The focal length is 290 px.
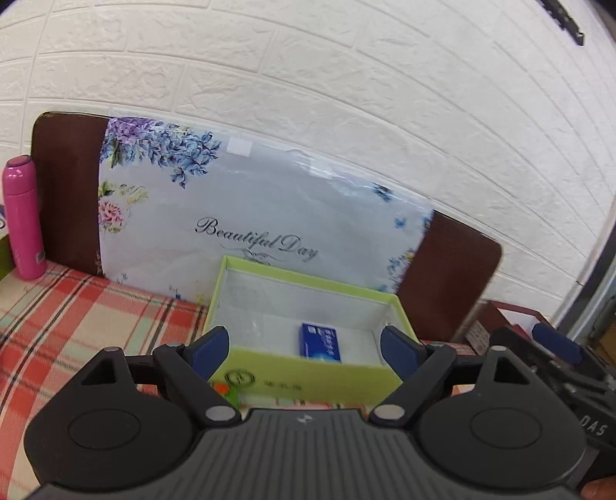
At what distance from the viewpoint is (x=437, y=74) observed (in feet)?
1.034

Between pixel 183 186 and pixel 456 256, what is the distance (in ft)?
1.455

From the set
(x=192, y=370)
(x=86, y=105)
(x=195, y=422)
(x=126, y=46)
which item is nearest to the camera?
(x=195, y=422)

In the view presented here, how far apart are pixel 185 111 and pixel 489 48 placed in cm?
47.1

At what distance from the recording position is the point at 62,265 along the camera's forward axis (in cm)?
36.9

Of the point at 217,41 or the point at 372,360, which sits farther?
the point at 372,360

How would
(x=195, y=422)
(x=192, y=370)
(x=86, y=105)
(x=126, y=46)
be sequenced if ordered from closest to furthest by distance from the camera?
(x=195, y=422) < (x=192, y=370) < (x=126, y=46) < (x=86, y=105)

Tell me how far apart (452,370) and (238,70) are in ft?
1.227

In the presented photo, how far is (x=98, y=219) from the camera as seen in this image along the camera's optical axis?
0.340m

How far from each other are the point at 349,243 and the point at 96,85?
44.4 cm

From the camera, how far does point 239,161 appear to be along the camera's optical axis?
13.20 inches

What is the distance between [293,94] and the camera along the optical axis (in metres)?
0.322

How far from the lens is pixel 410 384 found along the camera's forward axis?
0.072 m

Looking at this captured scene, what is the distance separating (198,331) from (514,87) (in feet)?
2.126

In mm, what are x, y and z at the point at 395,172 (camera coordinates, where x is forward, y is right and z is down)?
(389, 133, -128)

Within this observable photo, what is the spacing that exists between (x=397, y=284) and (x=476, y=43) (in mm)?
430

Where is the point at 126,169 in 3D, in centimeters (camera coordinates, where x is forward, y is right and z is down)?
(31.3, -23.6, -12.0)

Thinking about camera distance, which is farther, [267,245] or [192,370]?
[267,245]

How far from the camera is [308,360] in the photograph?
11.25 inches

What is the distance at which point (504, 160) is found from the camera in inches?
15.36

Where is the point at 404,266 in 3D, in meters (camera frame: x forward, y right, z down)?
(0.443, 0.161, 0.009)

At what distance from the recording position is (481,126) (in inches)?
14.11

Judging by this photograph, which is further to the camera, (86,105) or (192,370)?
(86,105)
